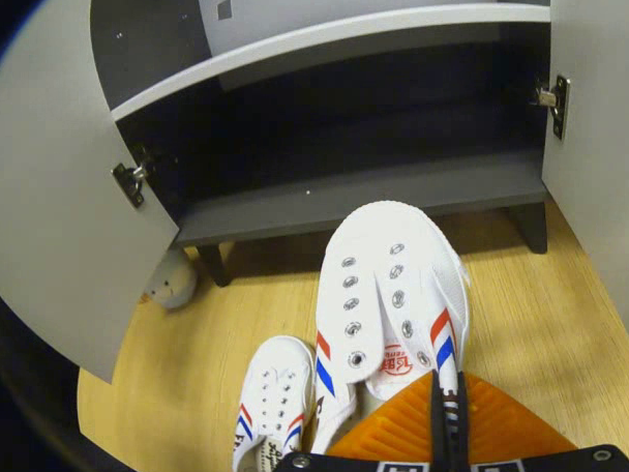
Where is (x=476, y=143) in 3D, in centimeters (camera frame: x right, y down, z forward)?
(18.4, -12.6, 34.0)

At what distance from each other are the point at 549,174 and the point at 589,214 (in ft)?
0.26

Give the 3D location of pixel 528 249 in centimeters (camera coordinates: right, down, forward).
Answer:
(25.1, 2.2, 33.4)

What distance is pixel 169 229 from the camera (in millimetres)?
380

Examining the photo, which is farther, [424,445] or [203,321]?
[203,321]

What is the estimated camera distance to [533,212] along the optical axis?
0.30 m

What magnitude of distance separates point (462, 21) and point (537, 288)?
309 millimetres

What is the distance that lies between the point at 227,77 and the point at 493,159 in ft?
1.52

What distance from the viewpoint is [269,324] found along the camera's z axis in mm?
396

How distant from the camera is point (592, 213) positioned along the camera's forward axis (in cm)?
16.9

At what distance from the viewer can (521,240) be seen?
1.141 feet

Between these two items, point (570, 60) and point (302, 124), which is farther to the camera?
point (302, 124)

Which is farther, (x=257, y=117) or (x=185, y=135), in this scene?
(x=257, y=117)

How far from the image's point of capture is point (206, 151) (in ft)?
1.58

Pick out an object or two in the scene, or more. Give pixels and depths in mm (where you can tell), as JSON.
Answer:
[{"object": "held shoe", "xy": [391, 295]}, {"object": "wooden floor", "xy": [567, 336], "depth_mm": 239}]

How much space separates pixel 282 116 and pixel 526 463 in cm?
58.0

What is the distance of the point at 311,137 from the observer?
48.5cm

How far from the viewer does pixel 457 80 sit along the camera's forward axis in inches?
16.86
